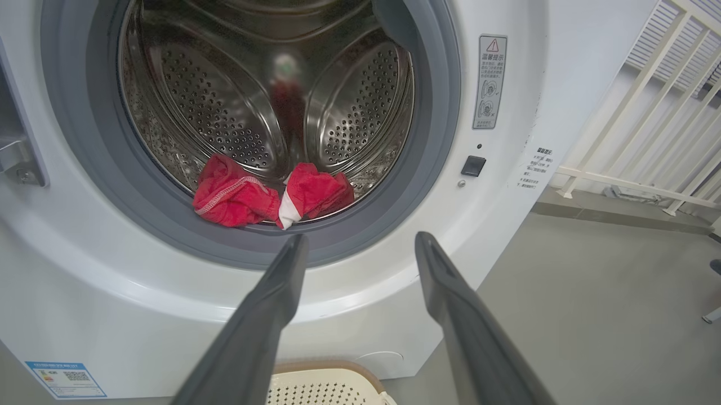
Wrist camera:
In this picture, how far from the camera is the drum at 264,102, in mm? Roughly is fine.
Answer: 569
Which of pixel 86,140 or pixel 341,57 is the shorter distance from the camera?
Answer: pixel 86,140
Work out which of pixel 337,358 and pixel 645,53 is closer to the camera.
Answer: pixel 337,358
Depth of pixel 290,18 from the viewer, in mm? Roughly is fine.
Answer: 474
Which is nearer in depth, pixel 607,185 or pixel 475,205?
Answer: pixel 475,205
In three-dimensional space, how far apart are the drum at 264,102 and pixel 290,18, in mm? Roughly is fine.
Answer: 164
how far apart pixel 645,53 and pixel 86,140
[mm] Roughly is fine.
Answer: 1915
